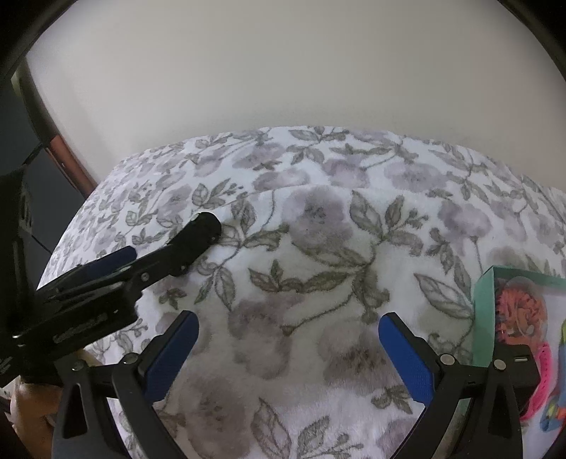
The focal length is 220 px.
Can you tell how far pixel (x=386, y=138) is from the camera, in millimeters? 255
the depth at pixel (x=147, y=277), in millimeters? 116
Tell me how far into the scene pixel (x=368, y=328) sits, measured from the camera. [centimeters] 13.9
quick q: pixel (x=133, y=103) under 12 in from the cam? no
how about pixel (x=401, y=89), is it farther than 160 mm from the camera yes
